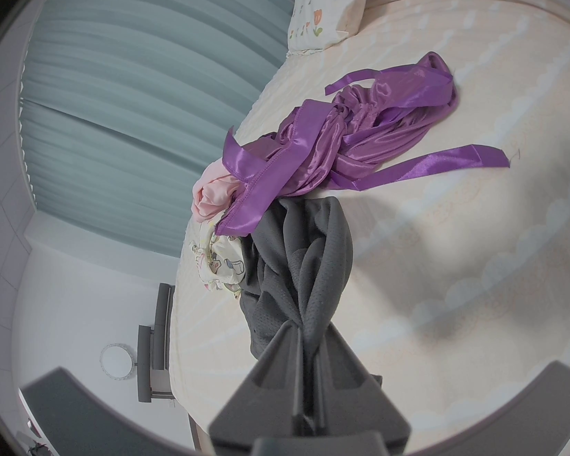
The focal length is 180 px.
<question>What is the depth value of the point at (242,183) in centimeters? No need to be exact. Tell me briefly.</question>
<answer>It's 26 centimetres away.</answer>
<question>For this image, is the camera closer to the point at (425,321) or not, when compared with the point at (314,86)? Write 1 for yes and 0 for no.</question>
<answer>1</answer>
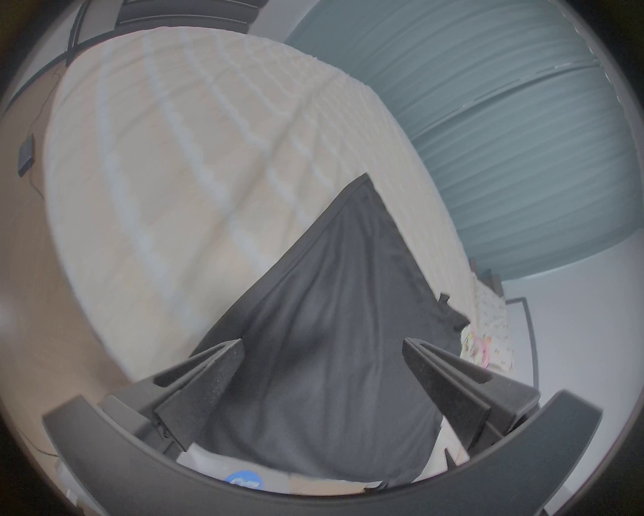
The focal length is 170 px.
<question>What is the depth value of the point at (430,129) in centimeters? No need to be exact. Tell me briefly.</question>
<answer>It's 103 centimetres away.</answer>
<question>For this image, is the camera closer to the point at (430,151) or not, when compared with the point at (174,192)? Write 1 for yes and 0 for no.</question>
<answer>0</answer>
